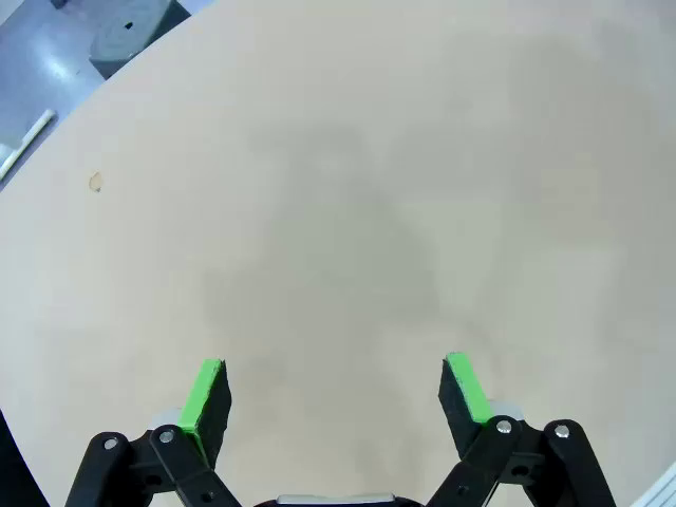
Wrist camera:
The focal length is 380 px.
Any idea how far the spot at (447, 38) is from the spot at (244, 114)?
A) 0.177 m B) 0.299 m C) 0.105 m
A) 0.177 m
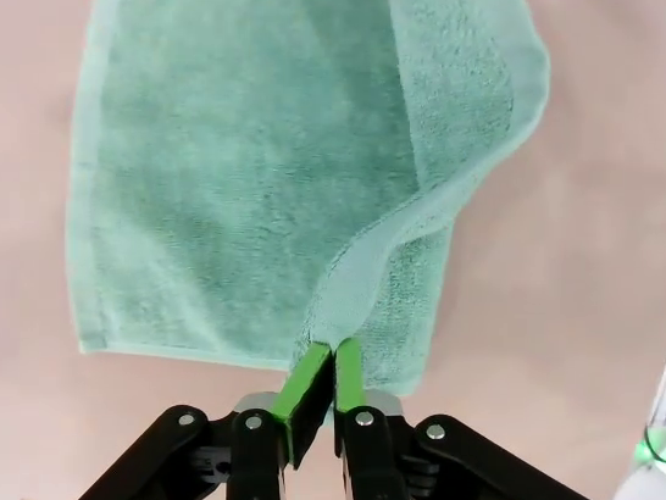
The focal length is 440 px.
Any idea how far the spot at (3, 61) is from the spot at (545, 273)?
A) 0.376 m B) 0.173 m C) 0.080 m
A) 0.376 m
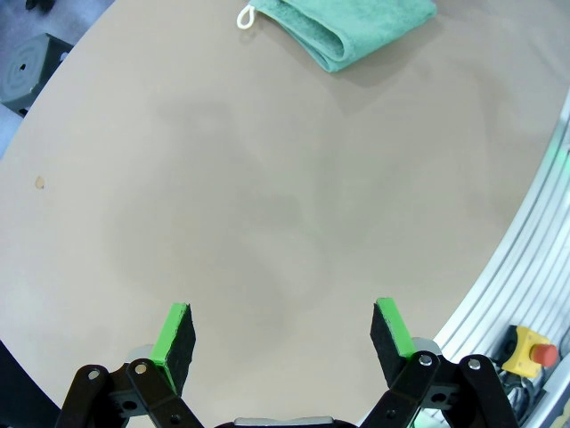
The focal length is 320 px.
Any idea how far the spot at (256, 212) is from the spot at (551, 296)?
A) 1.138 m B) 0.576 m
B) 0.576 m
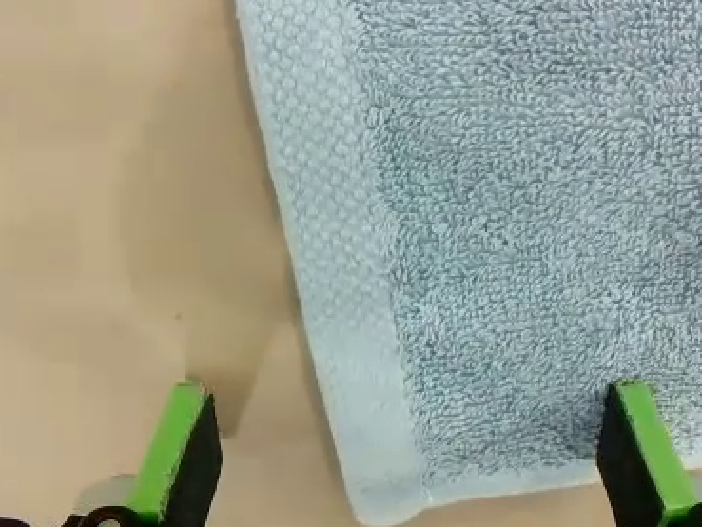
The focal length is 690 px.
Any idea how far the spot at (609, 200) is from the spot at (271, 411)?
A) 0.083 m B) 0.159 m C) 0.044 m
A) 0.083 m
